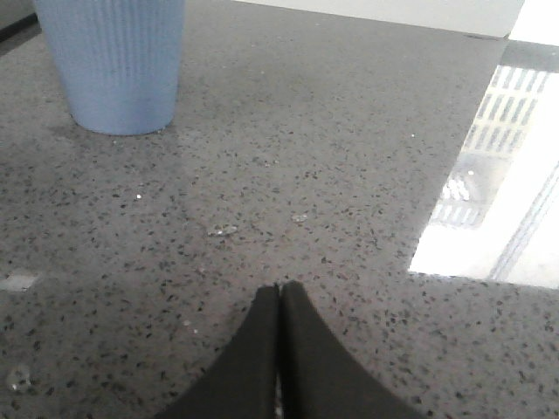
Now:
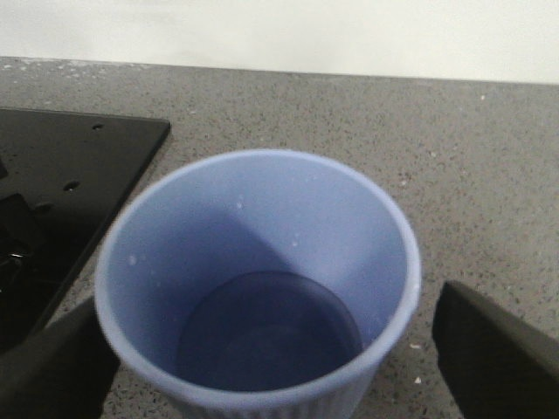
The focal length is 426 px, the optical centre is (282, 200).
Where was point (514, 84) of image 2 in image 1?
[349, 15]
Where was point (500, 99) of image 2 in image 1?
[337, 20]
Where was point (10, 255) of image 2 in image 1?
out of view
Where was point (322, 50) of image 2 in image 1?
out of view
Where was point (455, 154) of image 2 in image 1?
[294, 39]
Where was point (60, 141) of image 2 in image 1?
out of view
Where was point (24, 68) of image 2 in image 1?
out of view
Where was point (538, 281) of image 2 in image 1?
[328, 87]
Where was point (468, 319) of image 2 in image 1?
on the gripper
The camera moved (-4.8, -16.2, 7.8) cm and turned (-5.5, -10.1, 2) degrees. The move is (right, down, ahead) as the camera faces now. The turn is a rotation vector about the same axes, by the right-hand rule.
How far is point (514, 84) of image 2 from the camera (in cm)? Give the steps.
Match in image 1: (349, 15)
Lens distortion: small
Corrected for the turn = (349, 15) rotated by (5.5, 10.1, -2) degrees = (427, -50)
Shift in y = -50 - 84 = -134 px
Pixels from centre = -50 - 200 = -250 px
Depth = (focal length · move down - pixels from centre · move ahead) / shift = (426 · (-16.2) - (-250) · 7.8) / (-134) = (-6901.2 - (-1950)) / (-134) = -4951.2 / (-134) = 36.9 cm
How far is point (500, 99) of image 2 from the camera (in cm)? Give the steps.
Match in image 1: (337, 20)
Lens distortion: small
Corrected for the turn = (337, 20) rotated by (5.5, 10.1, -2) degrees = (413, -42)
Shift in y = -42 - 99 = -141 px
Pixels from centre = -42 - 200 = -242 px
Depth = (focal length · move down - pixels from centre · move ahead) / shift = (426 · (-16.2) - (-242) · 7.8) / (-141) = (-6901.2 - (-1887.6)) / (-141) = -5013.6 / (-141) = 35.6 cm
